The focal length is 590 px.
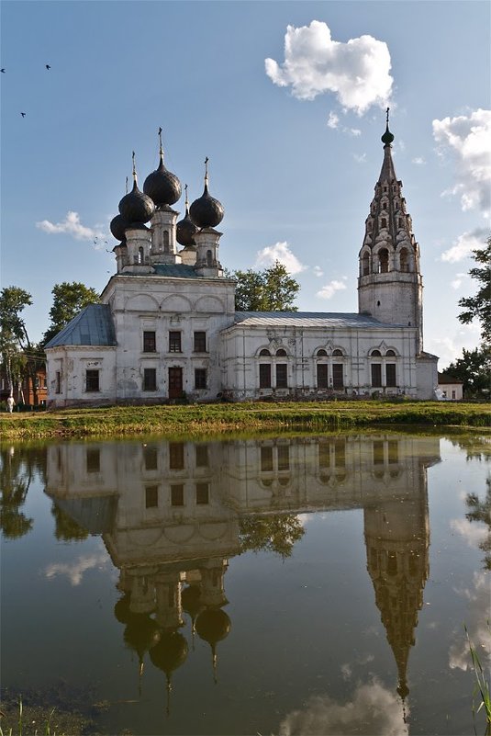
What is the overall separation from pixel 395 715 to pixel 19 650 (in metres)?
3.59

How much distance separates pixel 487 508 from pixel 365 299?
32.7 m

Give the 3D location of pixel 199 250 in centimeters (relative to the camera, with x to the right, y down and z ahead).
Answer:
(-294, -753, 3791)

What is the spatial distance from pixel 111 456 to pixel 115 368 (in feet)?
56.5

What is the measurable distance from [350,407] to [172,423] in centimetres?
1019

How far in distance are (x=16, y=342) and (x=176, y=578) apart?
150 feet

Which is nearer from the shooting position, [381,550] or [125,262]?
[381,550]

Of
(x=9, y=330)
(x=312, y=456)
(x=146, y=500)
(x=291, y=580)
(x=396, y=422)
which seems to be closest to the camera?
(x=291, y=580)

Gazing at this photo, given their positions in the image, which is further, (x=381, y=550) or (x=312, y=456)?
(x=312, y=456)

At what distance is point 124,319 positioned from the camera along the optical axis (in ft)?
115

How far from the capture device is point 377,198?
1657 inches

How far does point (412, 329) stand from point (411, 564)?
107 feet

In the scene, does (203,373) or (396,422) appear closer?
(396,422)

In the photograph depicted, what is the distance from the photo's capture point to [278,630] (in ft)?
20.0

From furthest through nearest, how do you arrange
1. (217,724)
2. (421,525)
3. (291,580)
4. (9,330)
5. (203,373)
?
(9,330), (203,373), (421,525), (291,580), (217,724)

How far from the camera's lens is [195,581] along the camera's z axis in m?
7.45

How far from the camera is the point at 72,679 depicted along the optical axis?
529cm

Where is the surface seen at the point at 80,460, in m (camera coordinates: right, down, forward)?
(-4.87, 2.73, 17.44)

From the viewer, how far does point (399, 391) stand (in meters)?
38.0

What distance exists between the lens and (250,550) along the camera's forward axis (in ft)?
28.9

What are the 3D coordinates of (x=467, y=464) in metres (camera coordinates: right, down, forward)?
(5.93, 2.57, 15.77)

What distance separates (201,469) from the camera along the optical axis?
15.4 meters

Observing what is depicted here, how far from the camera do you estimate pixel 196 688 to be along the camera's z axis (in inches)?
201
